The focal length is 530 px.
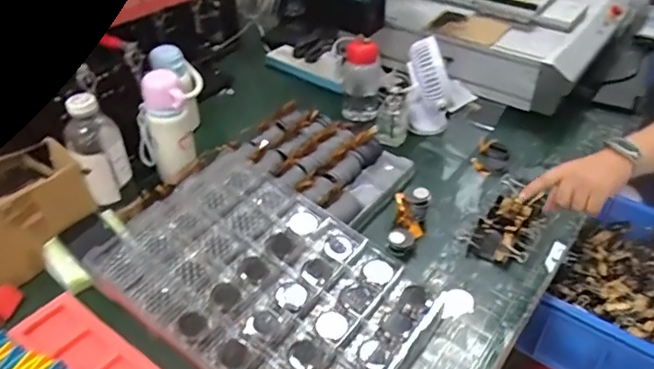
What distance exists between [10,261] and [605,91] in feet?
4.214

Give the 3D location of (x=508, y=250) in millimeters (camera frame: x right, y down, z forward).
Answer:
(289, 105, 841)

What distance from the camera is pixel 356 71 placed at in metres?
1.155

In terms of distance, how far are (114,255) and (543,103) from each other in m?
0.904

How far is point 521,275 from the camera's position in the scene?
826mm

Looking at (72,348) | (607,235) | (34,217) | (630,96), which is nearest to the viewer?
(72,348)

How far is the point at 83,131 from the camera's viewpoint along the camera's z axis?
829 millimetres

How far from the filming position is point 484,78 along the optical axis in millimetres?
1186

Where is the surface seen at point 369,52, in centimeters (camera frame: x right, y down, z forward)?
(9.0, -27.9, 112.2)

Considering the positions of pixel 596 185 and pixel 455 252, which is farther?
pixel 455 252

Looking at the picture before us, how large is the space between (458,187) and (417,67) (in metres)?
0.257

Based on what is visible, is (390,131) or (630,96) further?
(630,96)

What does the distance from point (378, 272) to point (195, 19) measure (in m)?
0.766

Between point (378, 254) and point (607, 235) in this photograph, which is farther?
point (607, 235)

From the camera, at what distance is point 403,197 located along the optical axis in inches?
35.36

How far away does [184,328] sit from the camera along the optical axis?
69.8 cm

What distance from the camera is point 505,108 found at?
3.878 ft

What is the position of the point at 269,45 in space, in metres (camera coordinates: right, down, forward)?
(-0.164, -0.398, 1.518)

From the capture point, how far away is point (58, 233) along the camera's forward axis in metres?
0.850

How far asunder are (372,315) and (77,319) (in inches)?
16.60

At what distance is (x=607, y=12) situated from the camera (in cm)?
124.8

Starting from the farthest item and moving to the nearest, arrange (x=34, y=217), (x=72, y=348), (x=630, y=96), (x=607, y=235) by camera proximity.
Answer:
1. (x=630, y=96)
2. (x=607, y=235)
3. (x=34, y=217)
4. (x=72, y=348)

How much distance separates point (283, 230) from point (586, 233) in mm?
665
